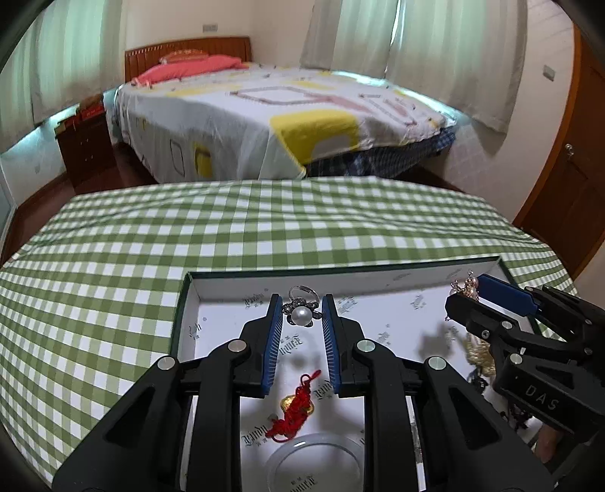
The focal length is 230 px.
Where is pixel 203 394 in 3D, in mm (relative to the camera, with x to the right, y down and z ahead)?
(-28, 42, 51)

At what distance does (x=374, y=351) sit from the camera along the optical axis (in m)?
0.07

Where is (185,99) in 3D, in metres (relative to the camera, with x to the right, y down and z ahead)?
(-0.291, -0.361, 0.444)

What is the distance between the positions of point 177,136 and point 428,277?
64.5cm

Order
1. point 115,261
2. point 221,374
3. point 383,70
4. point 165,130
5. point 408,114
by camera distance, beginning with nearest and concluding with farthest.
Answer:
point 221,374 < point 115,261 < point 165,130 < point 408,114 < point 383,70

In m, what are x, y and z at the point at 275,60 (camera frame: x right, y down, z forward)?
(-0.271, -1.835, 1.789)

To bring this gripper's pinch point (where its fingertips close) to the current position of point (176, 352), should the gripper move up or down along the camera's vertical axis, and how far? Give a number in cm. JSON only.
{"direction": "down", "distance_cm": 3.3}

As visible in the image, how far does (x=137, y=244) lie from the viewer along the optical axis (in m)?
0.21

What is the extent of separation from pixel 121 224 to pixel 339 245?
0.26 metres

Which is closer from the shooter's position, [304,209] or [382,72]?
[304,209]

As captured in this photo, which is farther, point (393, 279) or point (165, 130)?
point (165, 130)

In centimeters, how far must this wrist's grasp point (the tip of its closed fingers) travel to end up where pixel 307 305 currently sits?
0.4

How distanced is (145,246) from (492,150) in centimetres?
173.1

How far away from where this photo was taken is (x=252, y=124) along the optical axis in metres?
0.33

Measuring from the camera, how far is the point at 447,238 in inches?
10.23

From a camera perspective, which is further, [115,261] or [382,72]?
[382,72]

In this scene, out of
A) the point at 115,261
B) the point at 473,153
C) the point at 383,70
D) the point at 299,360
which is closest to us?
the point at 299,360

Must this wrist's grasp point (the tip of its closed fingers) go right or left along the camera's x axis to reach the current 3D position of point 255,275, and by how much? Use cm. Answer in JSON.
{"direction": "left", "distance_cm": 3.5}

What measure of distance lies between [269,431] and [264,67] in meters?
2.43

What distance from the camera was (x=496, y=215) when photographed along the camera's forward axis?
0.39 m

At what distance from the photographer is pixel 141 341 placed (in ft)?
0.47

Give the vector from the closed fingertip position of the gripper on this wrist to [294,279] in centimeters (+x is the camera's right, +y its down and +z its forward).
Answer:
(-0.6, -0.9, 4.3)

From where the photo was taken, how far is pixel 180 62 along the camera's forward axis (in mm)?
1220

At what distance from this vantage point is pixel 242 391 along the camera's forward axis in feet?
0.20

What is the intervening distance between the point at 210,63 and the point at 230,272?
6.572ft

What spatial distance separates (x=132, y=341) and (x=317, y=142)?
0.39 meters

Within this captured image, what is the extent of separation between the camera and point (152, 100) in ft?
2.02
